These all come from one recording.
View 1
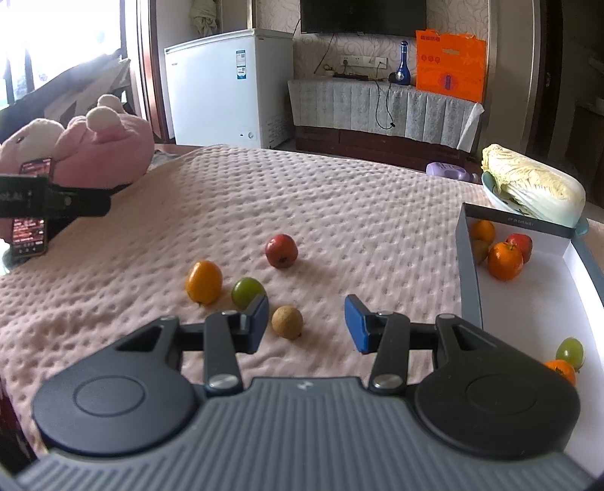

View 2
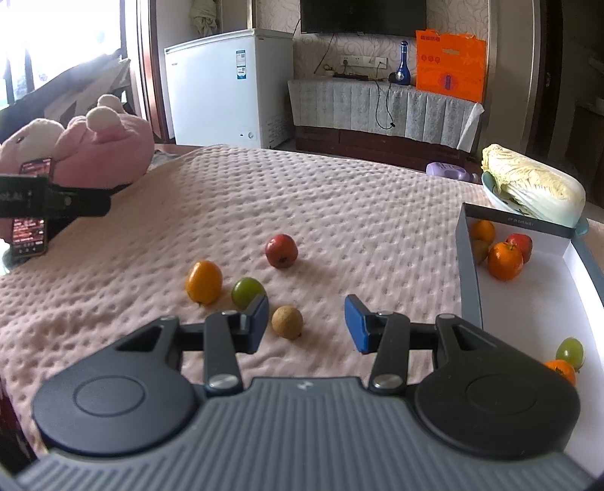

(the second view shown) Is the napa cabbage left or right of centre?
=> right
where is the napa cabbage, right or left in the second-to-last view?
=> right
